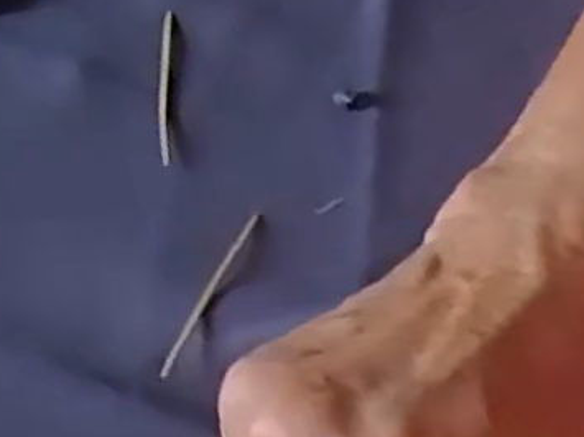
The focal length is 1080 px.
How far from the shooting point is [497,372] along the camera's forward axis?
8.21 inches

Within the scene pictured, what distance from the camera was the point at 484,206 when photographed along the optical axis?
0.807 ft

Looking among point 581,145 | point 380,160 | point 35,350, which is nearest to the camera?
point 581,145

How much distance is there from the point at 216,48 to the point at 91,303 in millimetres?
100

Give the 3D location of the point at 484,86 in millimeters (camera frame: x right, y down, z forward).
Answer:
(60, -42, 344)

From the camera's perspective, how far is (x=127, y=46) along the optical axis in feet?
1.127

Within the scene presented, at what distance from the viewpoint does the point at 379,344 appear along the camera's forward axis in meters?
0.219

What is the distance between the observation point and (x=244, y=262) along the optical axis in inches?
11.85

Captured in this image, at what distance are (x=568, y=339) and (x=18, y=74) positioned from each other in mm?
191

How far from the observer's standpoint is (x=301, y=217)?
31.5cm

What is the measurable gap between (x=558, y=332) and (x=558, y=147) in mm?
54

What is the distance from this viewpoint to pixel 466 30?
354 millimetres

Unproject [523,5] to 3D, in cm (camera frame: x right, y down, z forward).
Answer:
(7.6, -7.0, 35.8)

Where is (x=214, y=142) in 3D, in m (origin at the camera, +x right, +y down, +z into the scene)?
(-0.023, -0.023, 0.325)

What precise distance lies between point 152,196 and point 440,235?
100 millimetres

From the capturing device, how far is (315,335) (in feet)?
0.746

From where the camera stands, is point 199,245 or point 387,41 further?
point 387,41

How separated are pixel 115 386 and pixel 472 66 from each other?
155 mm

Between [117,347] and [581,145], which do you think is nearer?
[581,145]

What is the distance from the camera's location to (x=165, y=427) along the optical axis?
27.1 centimetres

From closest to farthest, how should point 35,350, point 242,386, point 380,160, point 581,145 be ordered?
point 242,386 → point 581,145 → point 35,350 → point 380,160

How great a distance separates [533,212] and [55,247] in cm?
13.4
